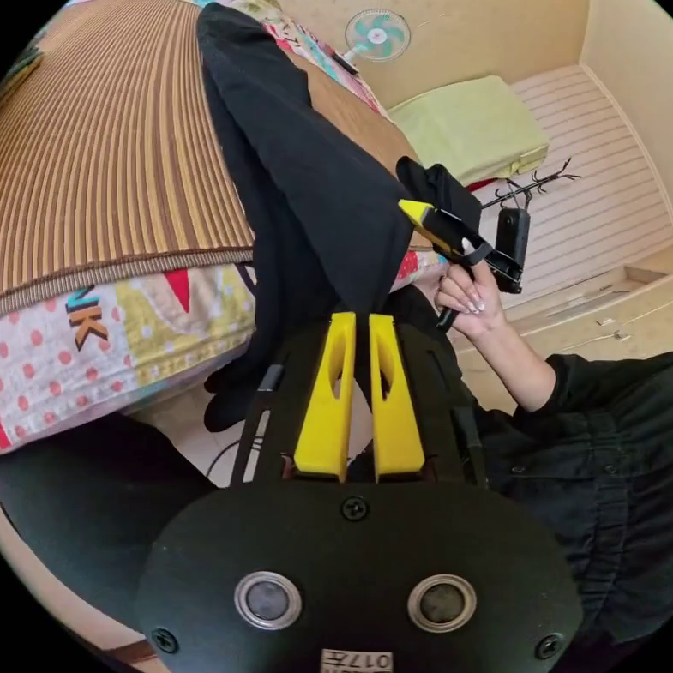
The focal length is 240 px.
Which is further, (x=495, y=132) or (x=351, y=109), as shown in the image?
(x=495, y=132)

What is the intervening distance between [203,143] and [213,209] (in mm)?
91

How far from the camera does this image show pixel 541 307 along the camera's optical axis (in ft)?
6.098

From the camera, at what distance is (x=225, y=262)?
187 millimetres

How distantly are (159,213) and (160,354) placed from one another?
10.5 centimetres

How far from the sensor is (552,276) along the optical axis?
1.734m

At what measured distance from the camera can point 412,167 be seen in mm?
672

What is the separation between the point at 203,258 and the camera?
17.0 cm

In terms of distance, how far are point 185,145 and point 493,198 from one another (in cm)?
246.8

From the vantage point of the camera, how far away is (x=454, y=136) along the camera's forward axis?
141.0cm

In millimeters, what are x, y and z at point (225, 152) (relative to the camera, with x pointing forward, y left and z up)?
(194, 122, 186)

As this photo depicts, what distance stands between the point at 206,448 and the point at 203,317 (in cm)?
70.1

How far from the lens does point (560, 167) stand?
1244 mm

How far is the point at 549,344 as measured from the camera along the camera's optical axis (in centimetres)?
107.9

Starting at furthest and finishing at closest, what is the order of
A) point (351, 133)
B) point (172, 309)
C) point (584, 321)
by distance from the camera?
point (584, 321)
point (351, 133)
point (172, 309)

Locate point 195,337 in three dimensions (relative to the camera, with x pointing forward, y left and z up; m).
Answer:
(0.178, 0.112, -0.002)

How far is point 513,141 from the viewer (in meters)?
1.209

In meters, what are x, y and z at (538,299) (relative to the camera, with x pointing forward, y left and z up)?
(1.919, -2.067, 0.355)

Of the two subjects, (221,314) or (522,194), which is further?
(522,194)

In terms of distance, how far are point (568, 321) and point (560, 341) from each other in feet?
0.994

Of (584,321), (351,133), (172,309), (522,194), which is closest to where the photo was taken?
(172,309)

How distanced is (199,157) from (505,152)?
2260mm

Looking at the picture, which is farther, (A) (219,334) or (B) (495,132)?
(B) (495,132)
